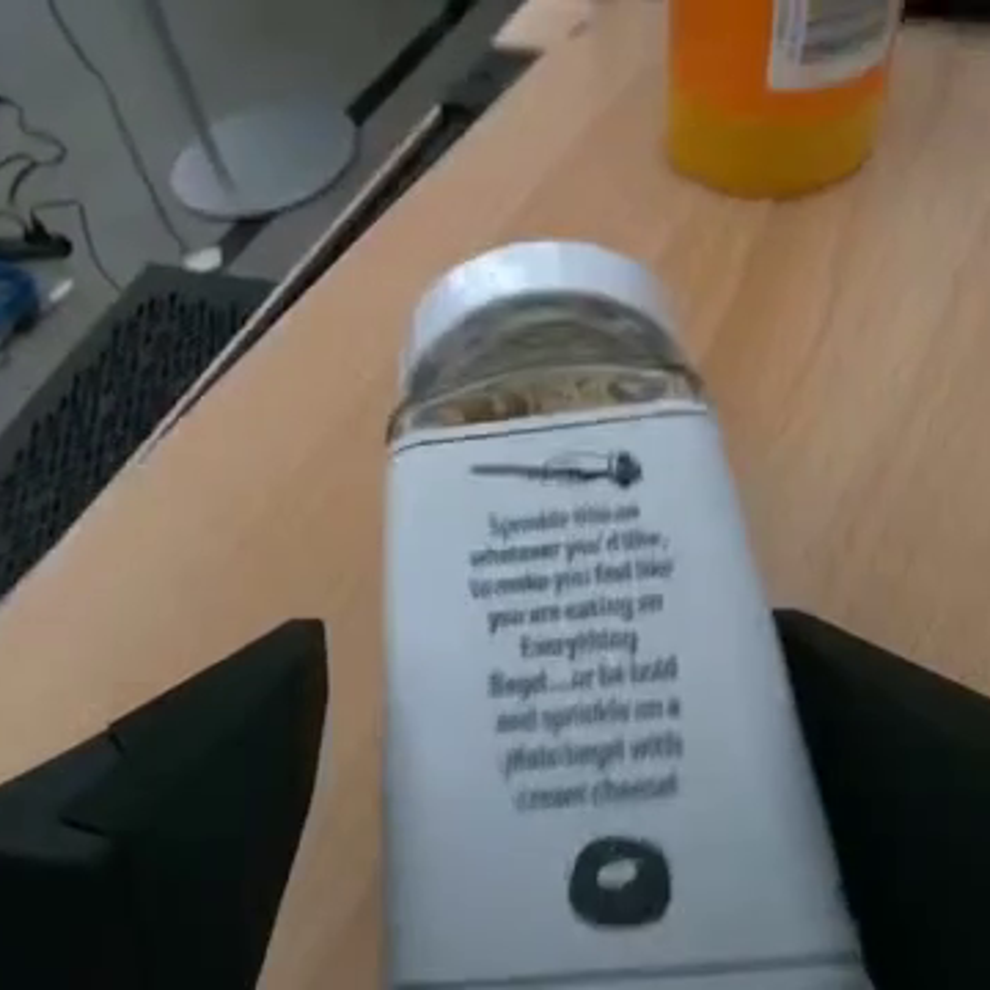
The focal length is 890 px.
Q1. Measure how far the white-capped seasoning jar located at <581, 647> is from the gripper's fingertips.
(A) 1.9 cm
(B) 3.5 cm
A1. (A) 1.9 cm

